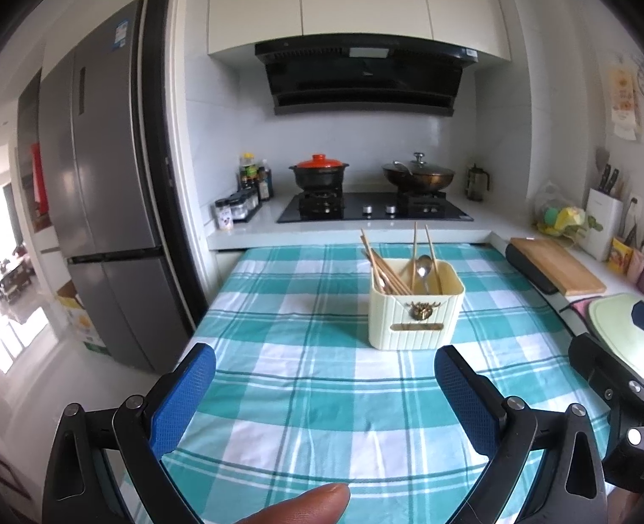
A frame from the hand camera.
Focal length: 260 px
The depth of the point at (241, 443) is 11.7 inches.
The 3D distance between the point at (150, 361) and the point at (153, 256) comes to 28.5 inches.
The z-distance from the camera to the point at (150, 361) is 45.6 inches.
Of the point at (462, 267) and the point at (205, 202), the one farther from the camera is the point at (205, 202).
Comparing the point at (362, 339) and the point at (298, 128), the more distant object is the point at (298, 128).
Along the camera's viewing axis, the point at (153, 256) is 33.5 inches out.
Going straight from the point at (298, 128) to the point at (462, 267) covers 40.0 inches.
